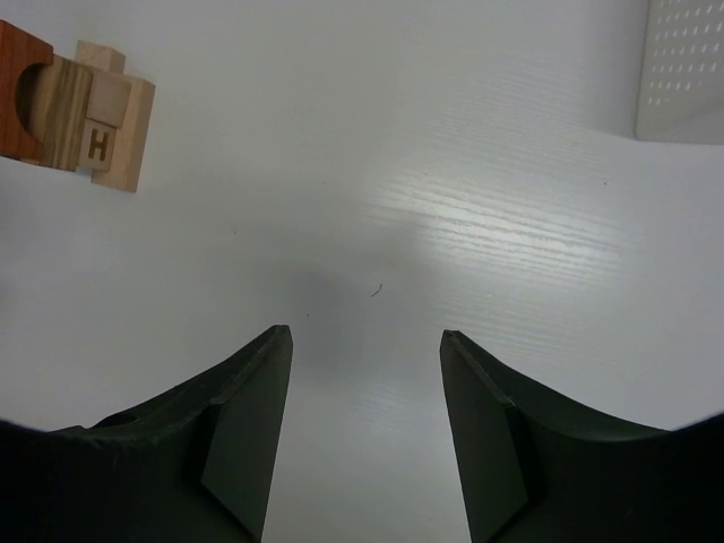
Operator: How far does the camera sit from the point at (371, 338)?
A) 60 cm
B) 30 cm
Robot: B) 30 cm
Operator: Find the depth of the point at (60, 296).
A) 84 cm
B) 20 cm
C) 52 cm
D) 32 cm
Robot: D) 32 cm
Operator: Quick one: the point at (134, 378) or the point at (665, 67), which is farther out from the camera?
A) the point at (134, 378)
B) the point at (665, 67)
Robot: A) the point at (134, 378)
